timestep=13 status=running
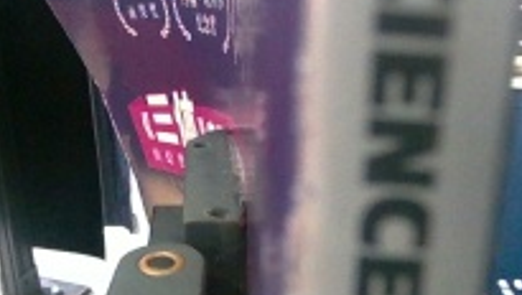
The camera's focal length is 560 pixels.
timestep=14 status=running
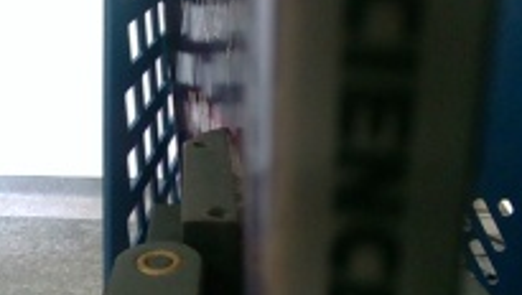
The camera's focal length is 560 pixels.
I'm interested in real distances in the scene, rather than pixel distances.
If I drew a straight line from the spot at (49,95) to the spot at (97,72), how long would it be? 0.6 feet.
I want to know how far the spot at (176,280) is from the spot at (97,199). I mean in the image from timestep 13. 5.2 feet.
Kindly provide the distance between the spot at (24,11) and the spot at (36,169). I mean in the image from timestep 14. 1.8 feet.
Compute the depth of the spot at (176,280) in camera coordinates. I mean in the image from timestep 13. 0.2 feet.
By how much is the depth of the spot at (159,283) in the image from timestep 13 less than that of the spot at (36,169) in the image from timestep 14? 5.8 feet.
